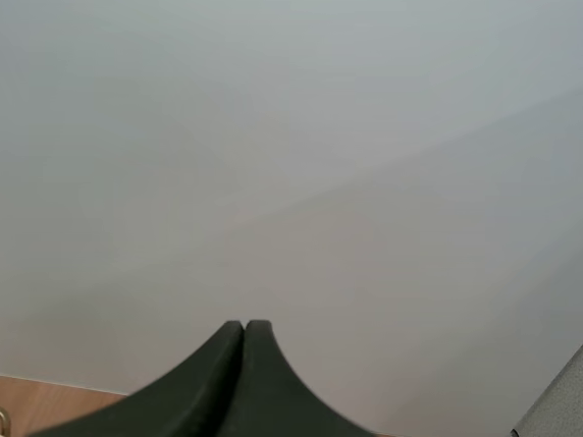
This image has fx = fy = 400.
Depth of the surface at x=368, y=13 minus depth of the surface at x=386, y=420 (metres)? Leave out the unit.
-0.251
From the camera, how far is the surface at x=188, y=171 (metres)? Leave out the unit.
0.373
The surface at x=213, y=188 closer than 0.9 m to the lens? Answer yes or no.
Yes
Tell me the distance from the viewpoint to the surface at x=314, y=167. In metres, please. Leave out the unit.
0.369
